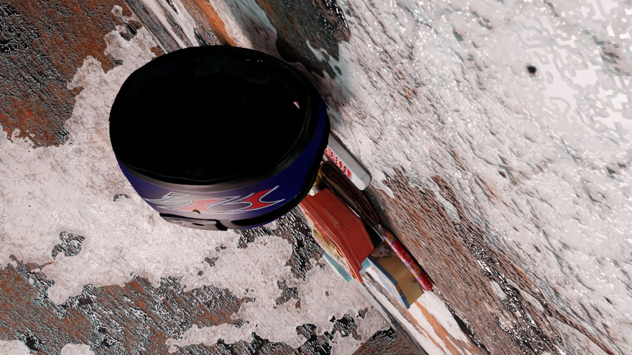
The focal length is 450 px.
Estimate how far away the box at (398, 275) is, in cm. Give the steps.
Edges: (372, 252), (418, 298)
True size ≈ 13.4 cm
Apparent size = √((418 - 372)² + (298 - 252)²) = 65 px
Distance from the camera = focal length × true size / apparent size = 450 × 13.4 / 65 = 92.8 cm
